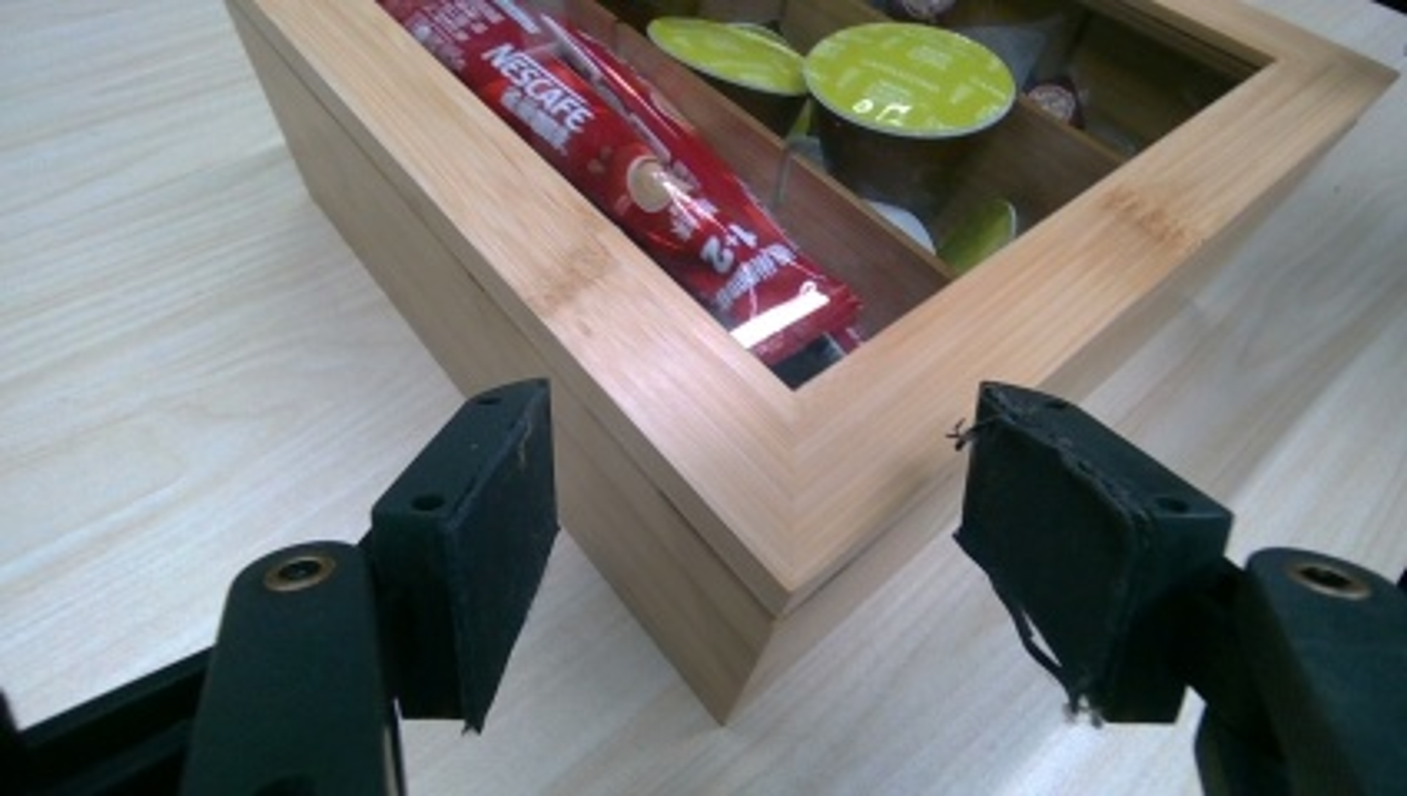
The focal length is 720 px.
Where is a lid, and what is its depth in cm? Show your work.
Position in the image: (907, 77)
Opposite edges: (808, 81), (1013, 81)
Apparent size = 1013 - 808 = 205 px
Actual size ≈ 5.3 cm
Distance = focal length × actual size / apparent size = 720 × 5.3 / 205 = 18.6 cm
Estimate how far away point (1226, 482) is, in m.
0.217
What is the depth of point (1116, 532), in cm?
6.9
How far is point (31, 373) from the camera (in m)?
0.207
